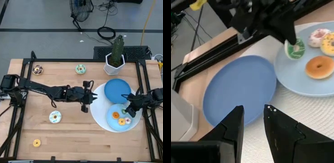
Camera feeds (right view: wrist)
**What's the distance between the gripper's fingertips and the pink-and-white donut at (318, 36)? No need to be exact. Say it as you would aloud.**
Twenty-eight centimetres

